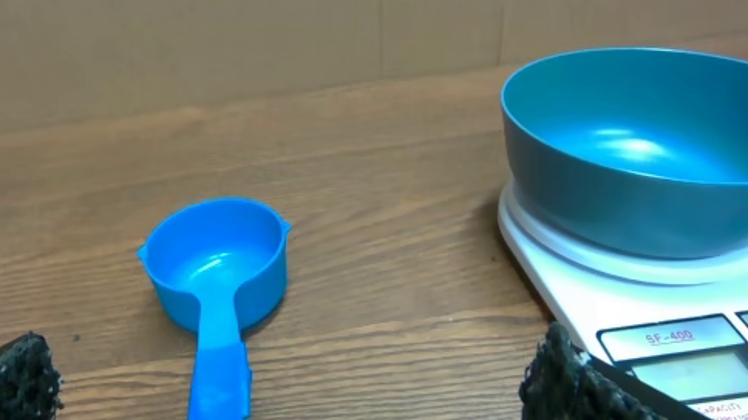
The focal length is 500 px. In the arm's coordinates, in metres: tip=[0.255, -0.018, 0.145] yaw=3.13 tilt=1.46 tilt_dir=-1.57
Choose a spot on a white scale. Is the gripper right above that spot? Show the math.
White scale: at (717, 362)
Where the gripper would land: below the image
Gap right in the image ≈ 0.188 m
Gap up in the image ≈ 0.094 m
Image right, in the arm's axes = (cos(yaw), sin(yaw)) = (cos(3.13), sin(3.13)) = (-1.000, 0.012)
Image up, in the arm's axes = (-sin(yaw), cos(yaw)) = (-0.012, -1.000)
Move = gap right × image right + gap up × image up = 0.188 × (-1.000, 0.012) + 0.094 × (-0.012, -1.000) = (-0.189, -0.092) m
New position = tip + move = (0.255, -0.018) + (-0.189, -0.092) = (0.066, -0.110) m
Distance to move = √((-0.189)² + (-0.092)²) = 0.210 m
Lined up (within 0.02 m)? 0.210 ≥ 0.02, so no
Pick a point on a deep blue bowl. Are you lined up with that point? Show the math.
Deep blue bowl: at (648, 147)
Where the gripper would land: below the image
Gap right in the image ≈ 0.232 m
Gap up in the image ≈ 0.245 m
Image right, in the arm's axes = (cos(yaw), sin(yaw)) = (cos(3.13), sin(3.13)) = (-1.000, 0.012)
Image up, in the arm's axes = (-sin(yaw), cos(yaw)) = (-0.012, -1.000)
Move = gap right × image right + gap up × image up = 0.232 × (-1.000, 0.012) + 0.245 × (-0.012, -1.000) = (-0.235, -0.242) m
New position = tip + move = (0.255, -0.018) + (-0.235, -0.242) = (0.020, -0.260) m
Distance to move = √((-0.235)² + (-0.242)²) = 0.337 m
Lined up (within 0.02 m)? 0.337 ≥ 0.02, so no
